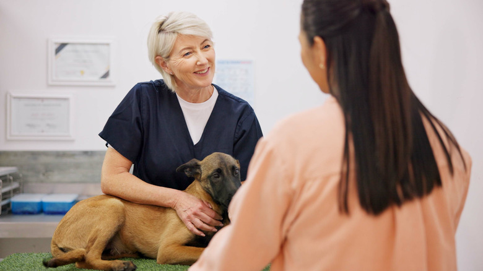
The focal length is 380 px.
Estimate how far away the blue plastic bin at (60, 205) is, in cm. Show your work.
Edge pixels: (41, 200), (77, 200)
True span ≈ 28.5 cm
Span in pixels = 77 - 41 = 36 px
Distance from the camera = focal length × true span / span in pixels = 380 × 28.5 / 36 = 300.8 cm
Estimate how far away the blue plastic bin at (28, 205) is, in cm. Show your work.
Edge pixels: (10, 203), (42, 203)
True span ≈ 25.5 cm
Span in pixels = 42 - 10 = 32 px
Distance from the camera = focal length × true span / span in pixels = 380 × 25.5 / 32 = 302.8 cm
